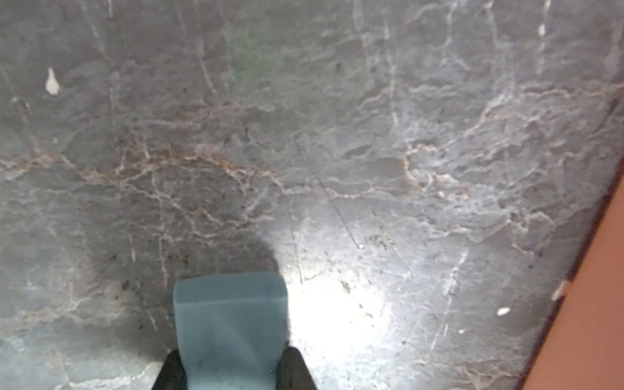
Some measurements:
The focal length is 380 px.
Operator: From where this photo was taken, how far away is the light blue eraser at column 228, row 318?
Robot: 80 mm
Operator: Along the viewing direction, how far away is the spot at pixel column 419, row 358?
Robot: 111 mm
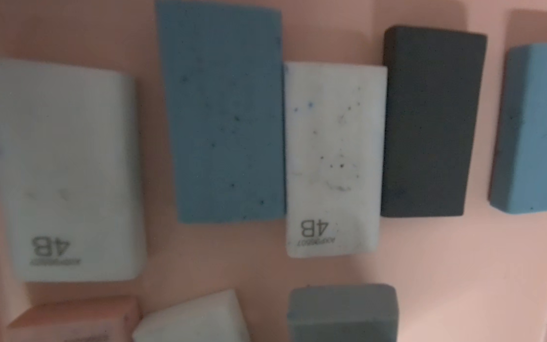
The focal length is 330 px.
Operator: From where this photo was taken, how far away is the shallow salmon-pink plastic storage box at column 464, row 315?
Robot: 93 mm
Operator: Along the viewing direction, how far away is the spot at pixel column 144, row 78?
Robot: 81 mm
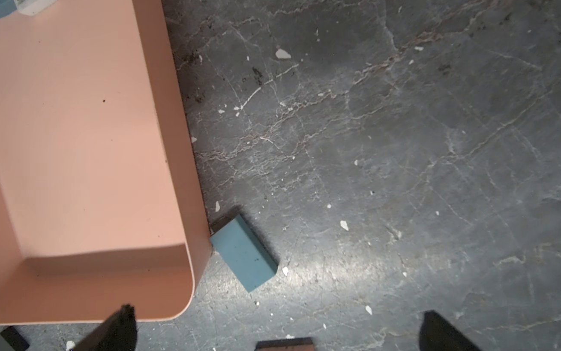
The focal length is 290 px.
Operator: From where this photo was taken, how far away is the spot at pixel column 418, row 305?
Robot: 190 mm
Operator: Along the viewing direction, how far away is the spot at pixel column 433, row 322?
Robot: 90 mm
